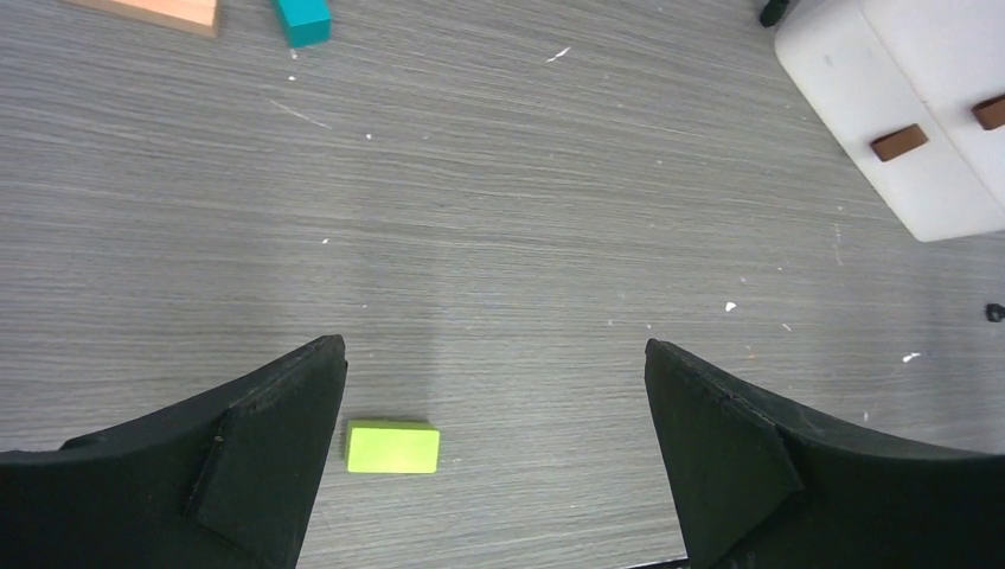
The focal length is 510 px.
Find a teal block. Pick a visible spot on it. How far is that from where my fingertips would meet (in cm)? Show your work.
Where the fingertips would meet: at (493, 349), depth: about 14.9 cm
Teal block: at (301, 30), depth: about 29.7 cm
Forward = object depth - fingertip depth = 29.7 - 14.9 = 14.8 cm
Right of the fingertips: about -11.5 cm
Down from the fingertips: about -16.8 cm
Straight-line distance = sqrt(forward^2 + right^2 + down^2) = sqrt(14.8^2 + (-11.5)^2 + (-16.8)^2) = 25.2 cm
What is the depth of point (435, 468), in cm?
32.0
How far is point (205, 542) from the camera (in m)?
0.079
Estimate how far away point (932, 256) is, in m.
0.524
